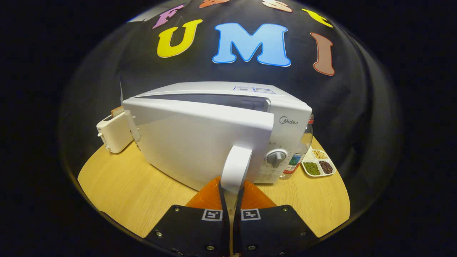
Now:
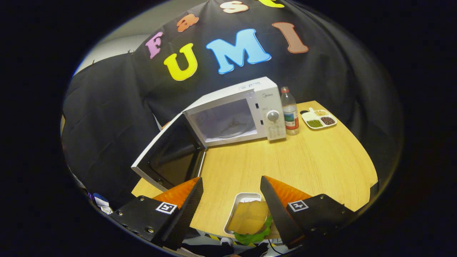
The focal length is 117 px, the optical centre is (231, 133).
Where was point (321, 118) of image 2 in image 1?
[319, 162]
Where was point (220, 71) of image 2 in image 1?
[215, 59]
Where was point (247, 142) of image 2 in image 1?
hidden
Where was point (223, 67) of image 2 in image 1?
[221, 56]
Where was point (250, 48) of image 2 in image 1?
[270, 45]
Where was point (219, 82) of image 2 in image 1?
[207, 71]
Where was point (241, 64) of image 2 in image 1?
[247, 59]
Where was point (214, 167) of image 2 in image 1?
[154, 200]
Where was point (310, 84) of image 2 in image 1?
[316, 113]
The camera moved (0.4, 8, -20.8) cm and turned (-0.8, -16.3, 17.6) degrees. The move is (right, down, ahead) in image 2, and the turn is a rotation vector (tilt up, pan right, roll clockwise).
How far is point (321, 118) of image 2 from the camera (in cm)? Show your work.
In image 1: (319, 162)
Lens distortion: too large to triangulate
Estimated depth ≈ 43.2 cm
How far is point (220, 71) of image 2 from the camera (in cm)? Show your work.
In image 1: (215, 59)
Lens distortion: too large to triangulate
Estimated depth ≈ 66.9 cm
